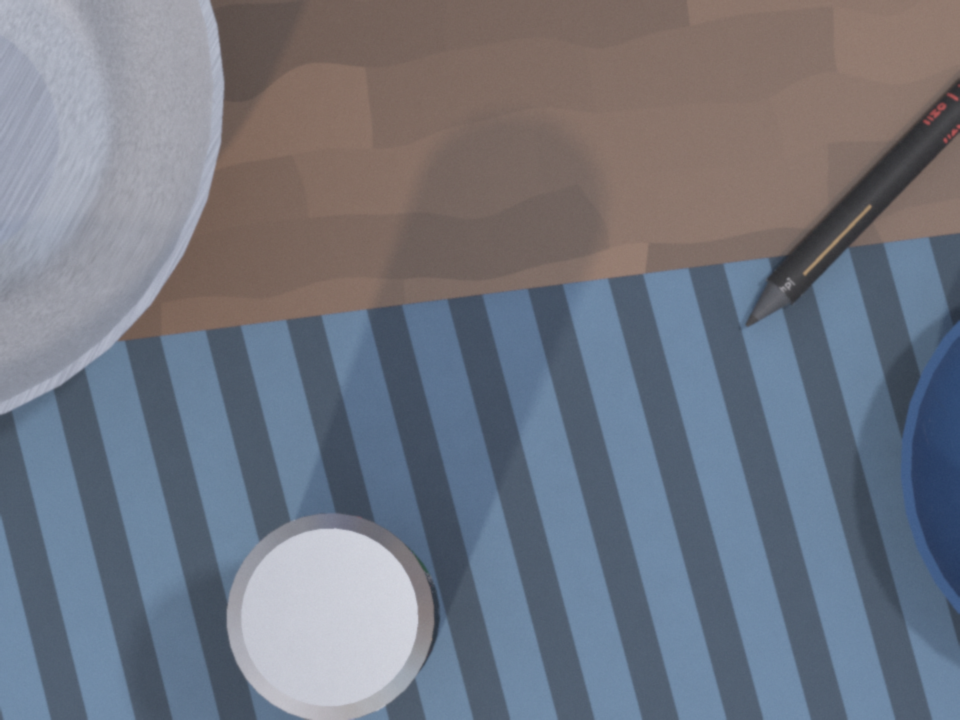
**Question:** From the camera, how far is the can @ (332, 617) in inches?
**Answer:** 26.3 inches.

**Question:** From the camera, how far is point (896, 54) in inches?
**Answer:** 32.2 inches.

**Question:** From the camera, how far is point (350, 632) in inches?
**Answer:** 26.3 inches.

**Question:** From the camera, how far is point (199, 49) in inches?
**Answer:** 30.0 inches.

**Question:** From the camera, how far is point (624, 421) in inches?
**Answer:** 31.8 inches.

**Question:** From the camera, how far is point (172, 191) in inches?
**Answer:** 30.5 inches.

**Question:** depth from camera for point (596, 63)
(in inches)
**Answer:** 32.2 inches.

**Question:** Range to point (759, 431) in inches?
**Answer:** 31.8 inches.

